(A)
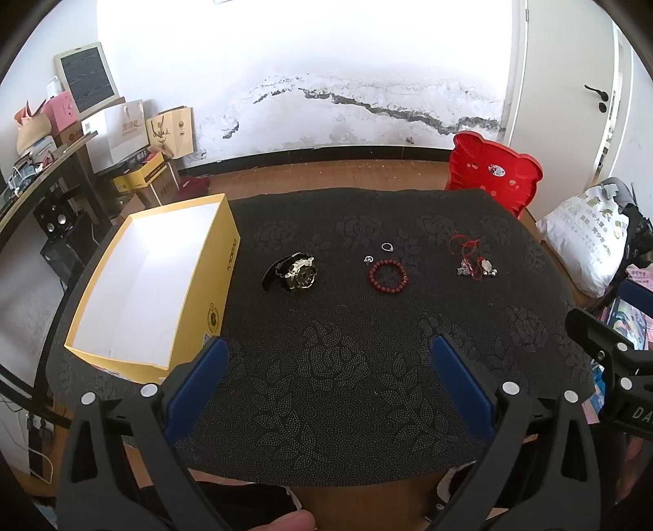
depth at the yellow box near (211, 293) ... 327 millimetres
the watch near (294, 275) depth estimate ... 365 millimetres
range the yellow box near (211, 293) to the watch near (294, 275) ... 124 millimetres
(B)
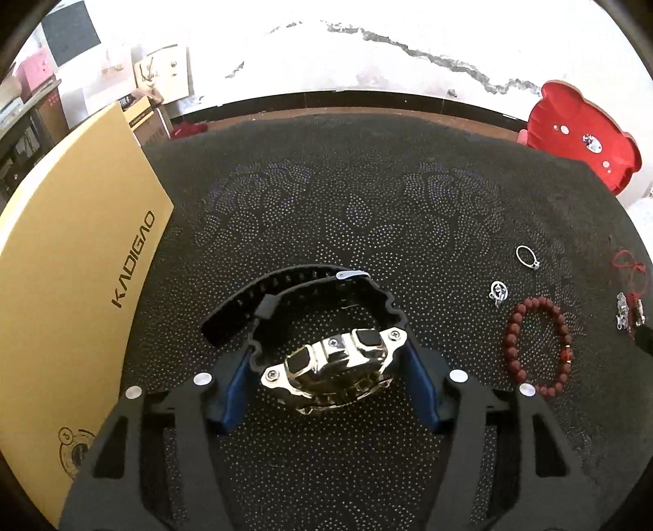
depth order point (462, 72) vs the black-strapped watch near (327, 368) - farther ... point (462, 72)
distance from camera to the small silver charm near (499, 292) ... 131 millimetres
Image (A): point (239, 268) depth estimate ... 431 millimetres
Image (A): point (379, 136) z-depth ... 1534 millimetres
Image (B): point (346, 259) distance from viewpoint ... 150 millimetres
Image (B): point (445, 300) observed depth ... 132 millimetres
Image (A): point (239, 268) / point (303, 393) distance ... 248 millimetres
